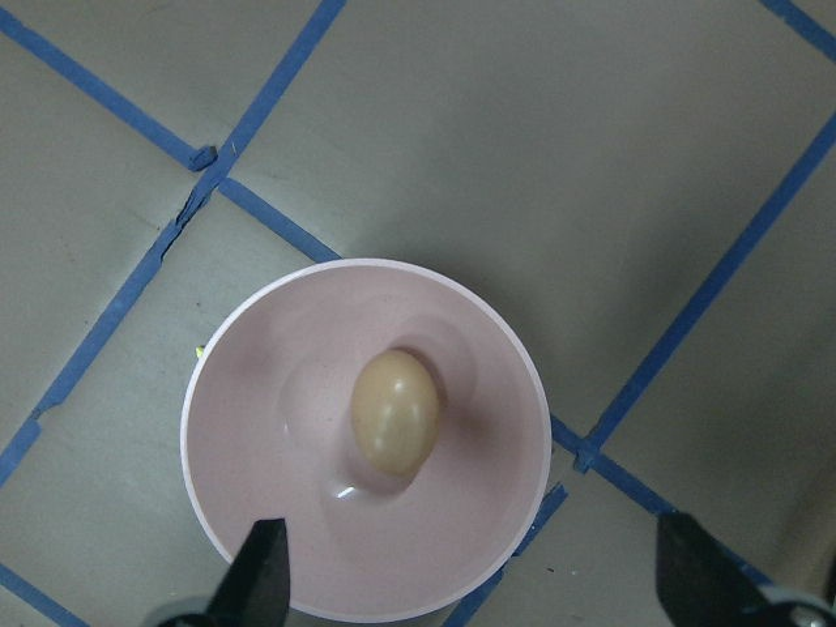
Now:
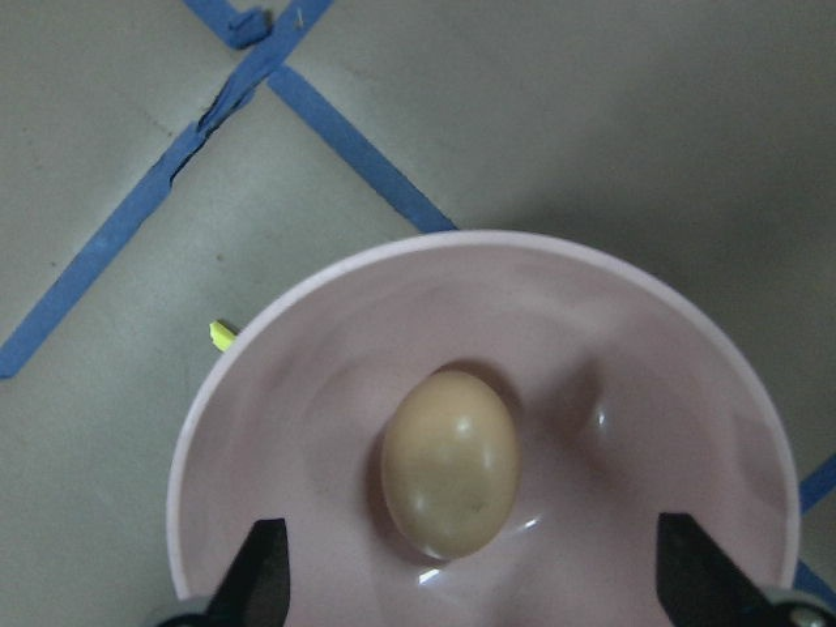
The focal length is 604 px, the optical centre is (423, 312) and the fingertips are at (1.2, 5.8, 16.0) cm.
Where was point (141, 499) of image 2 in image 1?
[158, 480]
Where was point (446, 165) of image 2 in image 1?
[338, 226]
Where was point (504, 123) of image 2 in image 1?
[371, 195]
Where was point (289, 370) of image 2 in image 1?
[252, 364]
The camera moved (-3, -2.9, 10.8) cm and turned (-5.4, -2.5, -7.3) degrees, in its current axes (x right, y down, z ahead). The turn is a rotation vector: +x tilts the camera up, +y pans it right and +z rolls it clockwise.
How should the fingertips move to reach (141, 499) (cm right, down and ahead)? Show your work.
Match in image 1: (158, 480)
Lens distortion: small
With the camera's turn undone = (158, 480) rotated by (5.4, 2.5, 7.3) degrees = (179, 386)
Disparity in y = 386 − 499 = -113 px
Pixels from centre = 386 − 312 = 74 px
Depth = (focal length × move down − pixels from centre × move ahead) ÷ disparity = (604 × (-2.9) − 74 × 10.8) ÷ (-113) = (-1751.6 − 799.2) ÷ (-113) = -2550.8 ÷ (-113) = 22.6 cm
Right of the camera = (x − centre x) × depth ÷ focal length = (141 − 423) × 22.6 ÷ 604 = -10.6 cm
Down from the camera = (y − centre y) × depth ÷ focal length = (499 − 312) × 22.6 ÷ 604 = 7.0 cm
From the fingertips = (right, down, depth) − fingertips = (-10.6, 7.0, 22.6) − (1.2, 5.8, 16.0) = (-11.8, 1.2, 6.6) cm
Is that point where the fingertips would close? no
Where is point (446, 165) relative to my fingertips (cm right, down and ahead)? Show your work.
Match in image 1: (338, 226)
Lens distortion: small
With the camera's turn undone = (338, 226) rotated by (5.4, 2.5, 7.3) degrees = (379, 159)
Disparity in x = 379 − 446 = -67 px
Pixels from centre = 379 − 423 = -44 px
Depth = (focal length × move right − pixels from centre × move ahead) ÷ disparity = (604 × (-3) − (-44) × 10.8) ÷ (-67) = (-1812 − (-475.2)) ÷ (-67) = -1336.8 ÷ (-67) = 20.0 cm
Right of the camera = (x − centre x) × depth ÷ focal length = (446 − 423) × 20.0 ÷ 604 = 0.8 cm
Down from the camera = (y − centre y) × depth ÷ focal length = (165 − 312) × 20.0 ÷ 604 = -4.9 cm
From the fingertips = (right, down, depth) − fingertips = (0.8, -4.9, 20.0) − (1.2, 5.8, 16.0) = (-0.4, -10.7, 4.0) cm
Is that point where the fingertips would close? no
